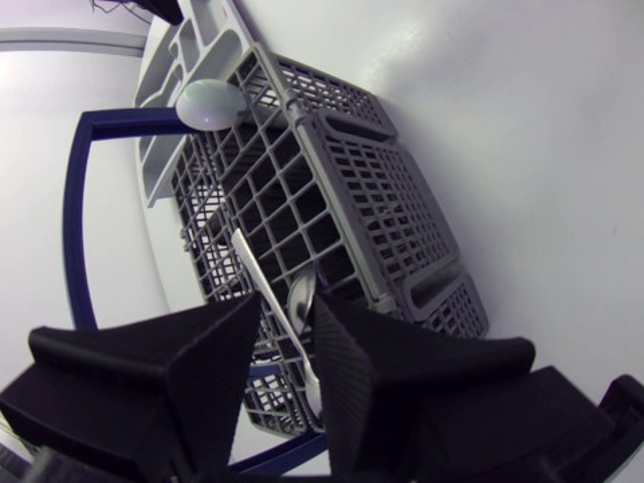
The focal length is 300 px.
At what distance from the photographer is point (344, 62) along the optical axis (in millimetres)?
242

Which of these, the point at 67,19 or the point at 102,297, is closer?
the point at 102,297

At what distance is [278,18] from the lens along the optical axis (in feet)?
0.938

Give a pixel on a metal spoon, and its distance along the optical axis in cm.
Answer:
(256, 269), 15.2 cm

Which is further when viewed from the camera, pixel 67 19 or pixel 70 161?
pixel 67 19

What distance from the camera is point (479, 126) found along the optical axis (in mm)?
179

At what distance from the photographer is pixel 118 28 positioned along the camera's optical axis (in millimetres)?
849

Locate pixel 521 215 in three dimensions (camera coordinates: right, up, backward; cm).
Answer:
(13.3, 1.4, -17.0)

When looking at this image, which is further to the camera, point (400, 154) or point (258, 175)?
point (400, 154)

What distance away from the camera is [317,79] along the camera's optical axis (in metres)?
0.170

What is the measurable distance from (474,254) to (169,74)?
56.6 cm

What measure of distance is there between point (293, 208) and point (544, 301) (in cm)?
17.6

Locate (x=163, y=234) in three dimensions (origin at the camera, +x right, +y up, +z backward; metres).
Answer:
(-0.342, 0.012, -0.595)

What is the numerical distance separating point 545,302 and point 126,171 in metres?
0.934

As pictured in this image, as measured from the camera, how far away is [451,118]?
0.627ft

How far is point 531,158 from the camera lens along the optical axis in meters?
0.158

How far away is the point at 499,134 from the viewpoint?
171 mm

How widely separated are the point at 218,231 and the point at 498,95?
8.26 inches
